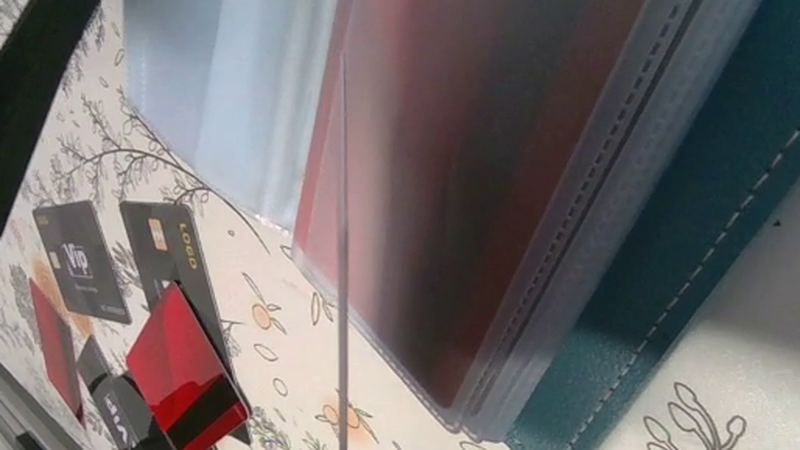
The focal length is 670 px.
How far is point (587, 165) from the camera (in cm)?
9.0
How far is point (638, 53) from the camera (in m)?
0.079
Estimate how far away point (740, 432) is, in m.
0.099
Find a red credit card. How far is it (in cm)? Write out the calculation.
Pixel: (178, 371)
Edges: (149, 321), (217, 440)
Apparent size = sqrt((217 - 149)^2 + (440 - 321)^2) = 137 px
Real size ≈ 5.2 cm
Distance from the camera = focal length * real size / apparent size = 670 * 5.2 / 137 = 25.4 cm
